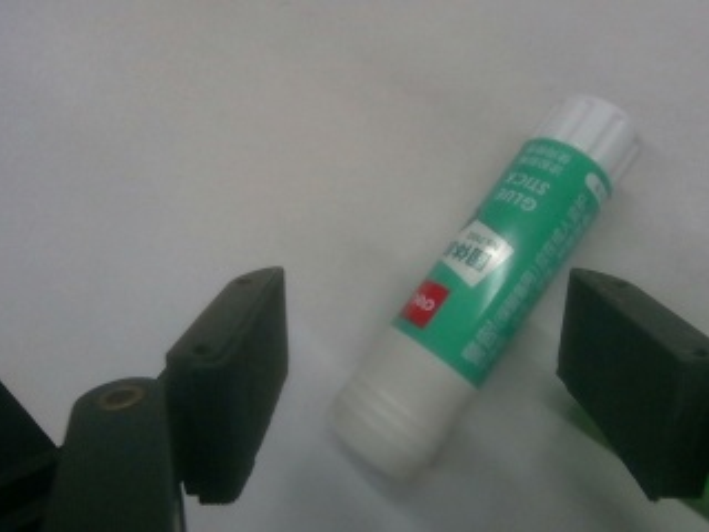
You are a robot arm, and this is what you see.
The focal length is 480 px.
Prompt: How much is the width of the green-and-white glue stick?
1) 22 millimeters
2) 12 millimeters
Response: 1)

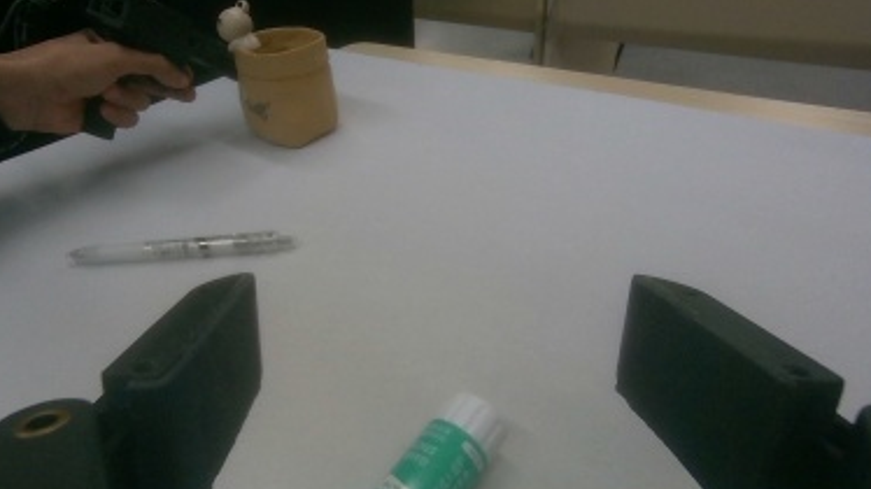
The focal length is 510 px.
Prompt: How much is the width of the small tan sack-shaped pen pot?
1) 267 millimeters
2) 139 millimeters
3) 73 millimeters
Response: 3)

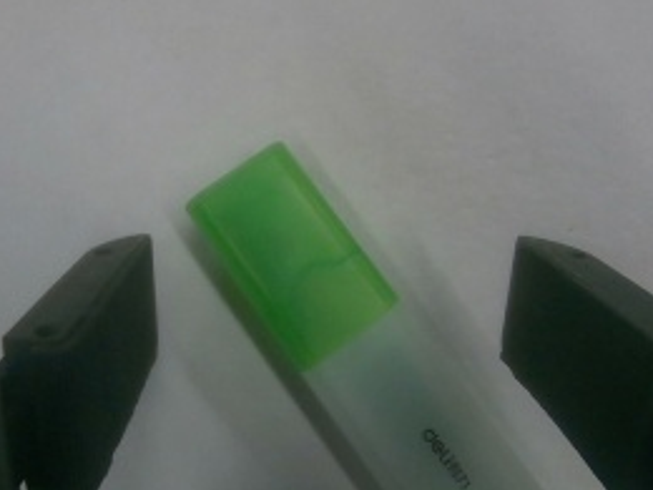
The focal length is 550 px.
Prompt: How much is the width of the green cap?
Response: 24 millimeters

